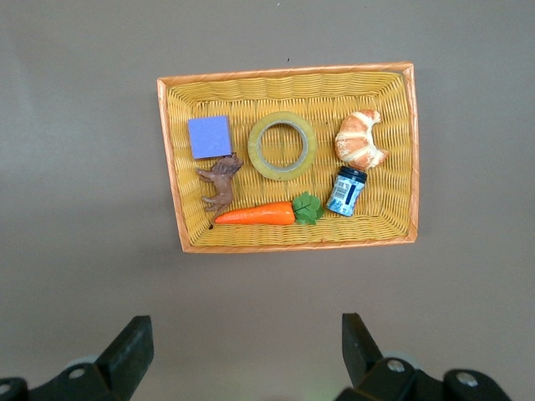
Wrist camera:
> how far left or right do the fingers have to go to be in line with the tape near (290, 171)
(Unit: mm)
Right: 49mm
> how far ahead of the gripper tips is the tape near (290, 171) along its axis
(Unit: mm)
Around 375mm
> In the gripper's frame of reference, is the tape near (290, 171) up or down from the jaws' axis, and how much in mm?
Up: 66mm
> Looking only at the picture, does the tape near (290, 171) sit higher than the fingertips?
Yes
